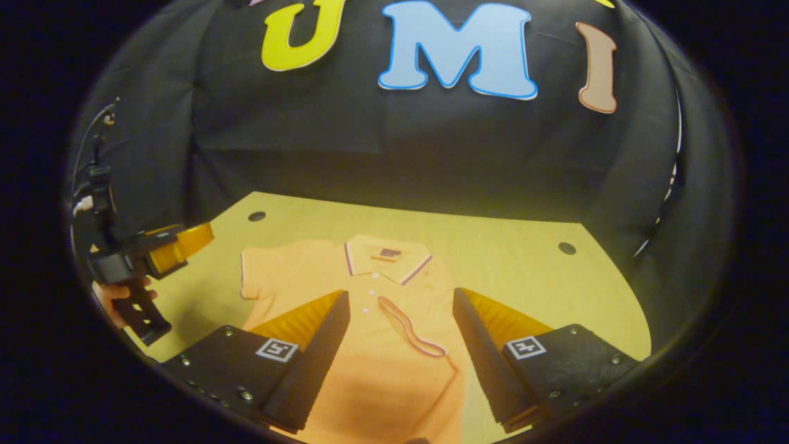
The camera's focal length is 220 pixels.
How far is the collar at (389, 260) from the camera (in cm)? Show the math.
True size ≈ 15.7 cm
Edges: (346, 254), (424, 265)
Apparent size = √((424 - 346)² + (265 - 254)²) = 79 px
Distance = focal length × true size / apparent size = 220 × 15.7 / 79 = 43.7 cm
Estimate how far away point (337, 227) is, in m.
0.524
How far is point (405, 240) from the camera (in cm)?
49.8
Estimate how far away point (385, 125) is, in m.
0.486
